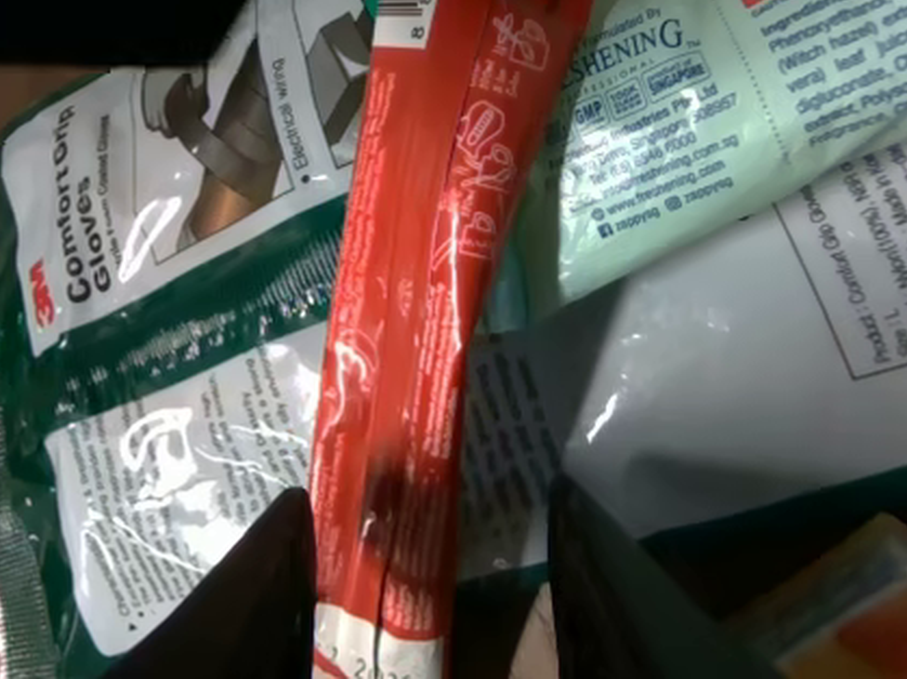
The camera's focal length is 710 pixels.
By how much, and which way, is the packet at (834, 22) off to the side of the gripper? No need to be exact. Answer: The sideways correction needed to align the end effector with the packet at (834, 22) is 5 centimeters right.
Advance the TCP 2 centimeters along its approach direction: would it remain short of the packet at (834, 22)? Answer: No.
